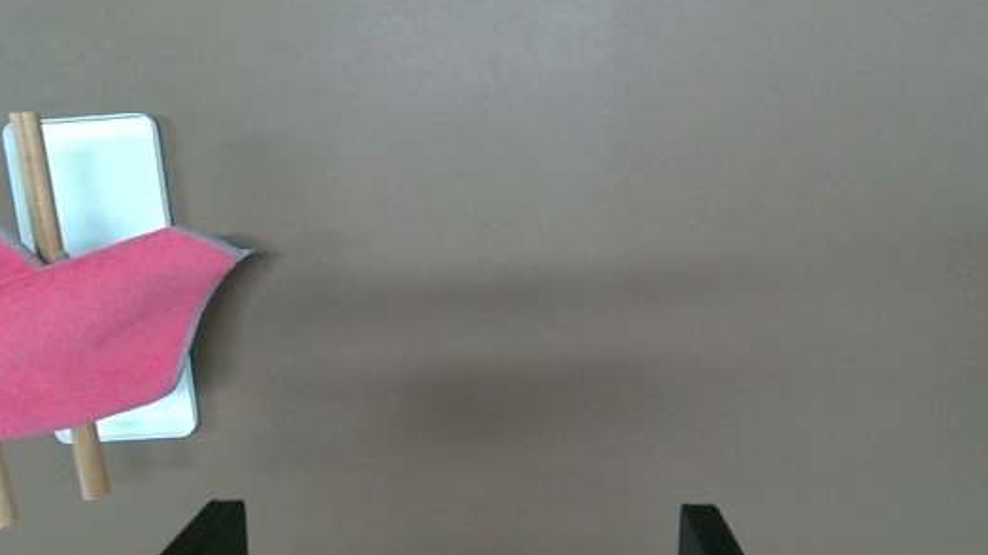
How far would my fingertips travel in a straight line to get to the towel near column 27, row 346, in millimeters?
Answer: It's 369 mm.
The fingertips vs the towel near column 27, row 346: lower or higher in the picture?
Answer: The fingertips are lower in the picture.
